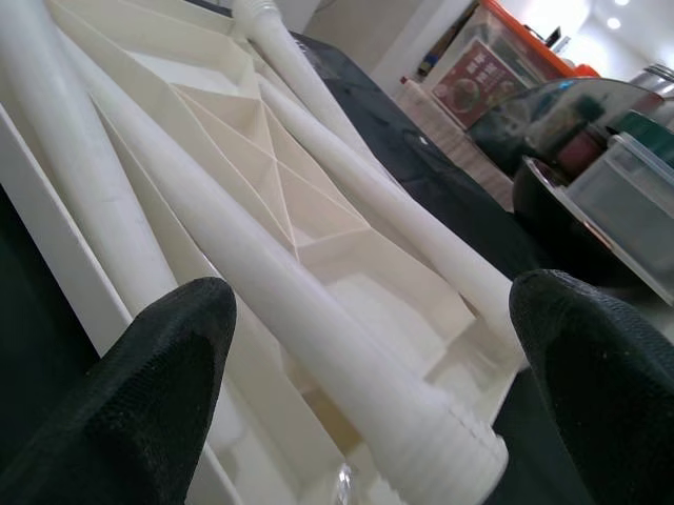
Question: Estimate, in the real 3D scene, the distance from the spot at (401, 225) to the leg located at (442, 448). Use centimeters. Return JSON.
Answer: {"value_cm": 24}

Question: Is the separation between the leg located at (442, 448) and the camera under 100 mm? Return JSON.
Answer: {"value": false}

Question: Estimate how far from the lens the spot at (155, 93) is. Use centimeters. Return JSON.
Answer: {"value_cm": 31}

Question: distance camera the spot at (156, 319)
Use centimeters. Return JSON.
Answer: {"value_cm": 7}

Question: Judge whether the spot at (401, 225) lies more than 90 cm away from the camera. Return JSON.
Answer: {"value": false}

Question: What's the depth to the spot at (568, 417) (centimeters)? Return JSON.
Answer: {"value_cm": 8}

